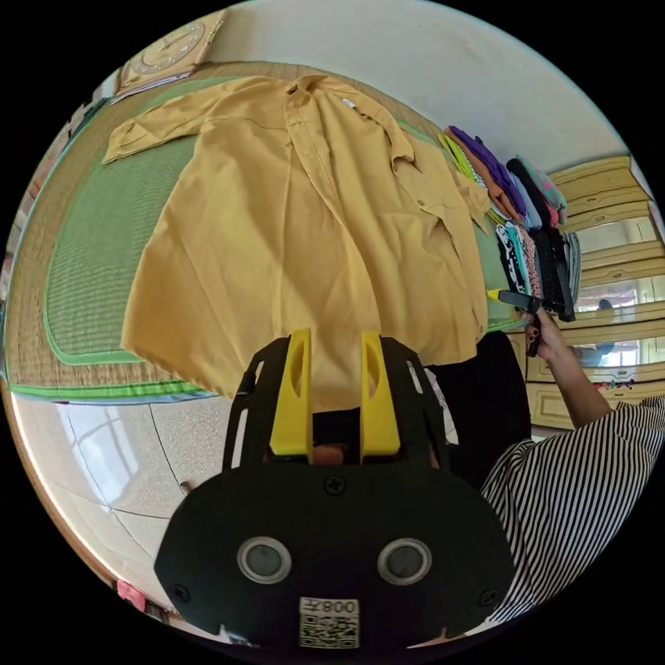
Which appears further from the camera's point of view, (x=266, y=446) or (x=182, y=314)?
(x=182, y=314)

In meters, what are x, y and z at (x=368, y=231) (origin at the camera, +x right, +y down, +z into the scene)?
(0.048, -0.155, 0.252)

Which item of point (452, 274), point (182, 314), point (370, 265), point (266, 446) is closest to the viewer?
point (266, 446)

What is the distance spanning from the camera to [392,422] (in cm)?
7.0

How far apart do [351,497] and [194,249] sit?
0.25 metres

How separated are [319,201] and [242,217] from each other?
0.355ft

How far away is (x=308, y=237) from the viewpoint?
8.77 inches

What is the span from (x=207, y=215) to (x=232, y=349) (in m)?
0.16

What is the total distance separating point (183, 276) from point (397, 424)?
23.2cm

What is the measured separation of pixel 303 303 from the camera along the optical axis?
8.58 inches

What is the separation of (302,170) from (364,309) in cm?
22.6

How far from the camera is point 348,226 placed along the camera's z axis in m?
0.24

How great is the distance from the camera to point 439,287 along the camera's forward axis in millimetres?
306

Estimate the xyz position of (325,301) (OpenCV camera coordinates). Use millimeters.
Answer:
(-11, -46, 230)

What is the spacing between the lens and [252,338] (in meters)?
0.20

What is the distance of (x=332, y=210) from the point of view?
0.763 ft

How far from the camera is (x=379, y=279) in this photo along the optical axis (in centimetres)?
25.3

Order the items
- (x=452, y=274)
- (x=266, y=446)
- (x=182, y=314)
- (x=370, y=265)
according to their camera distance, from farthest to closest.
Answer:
1. (x=452, y=274)
2. (x=370, y=265)
3. (x=182, y=314)
4. (x=266, y=446)

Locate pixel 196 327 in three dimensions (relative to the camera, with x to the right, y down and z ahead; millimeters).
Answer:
(-148, -12, 177)

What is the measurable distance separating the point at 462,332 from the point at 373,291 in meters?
0.22

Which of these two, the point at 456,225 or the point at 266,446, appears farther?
the point at 456,225

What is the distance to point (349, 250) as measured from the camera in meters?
0.24
